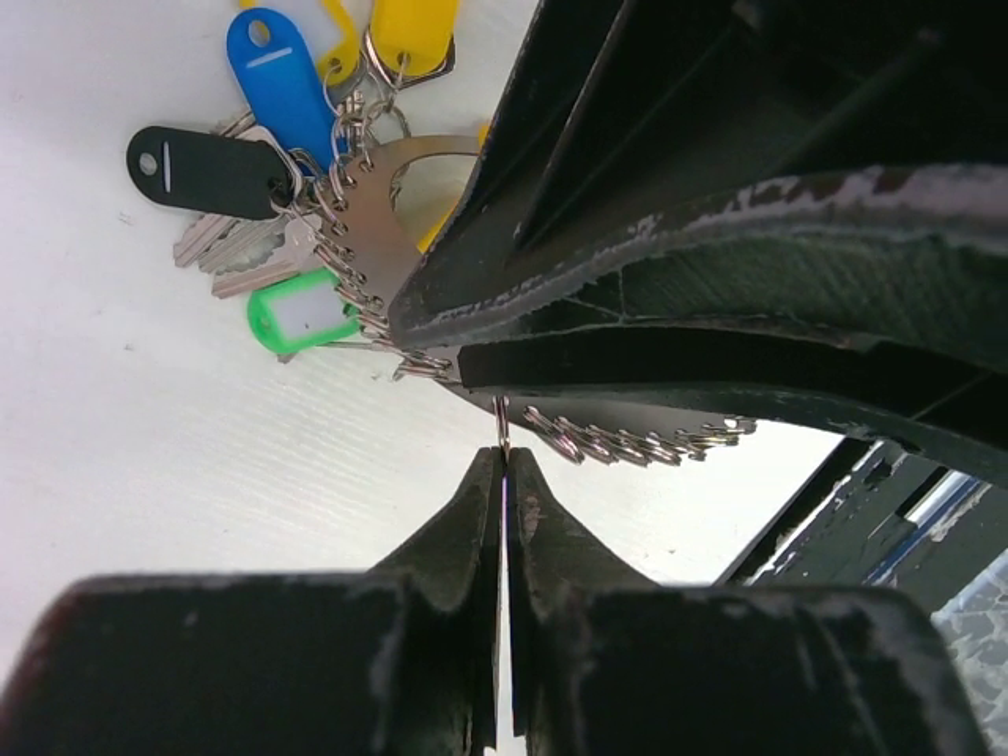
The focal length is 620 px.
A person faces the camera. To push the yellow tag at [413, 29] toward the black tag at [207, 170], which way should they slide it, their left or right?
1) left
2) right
2
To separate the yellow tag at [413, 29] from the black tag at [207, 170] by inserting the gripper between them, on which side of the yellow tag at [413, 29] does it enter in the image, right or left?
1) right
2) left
2
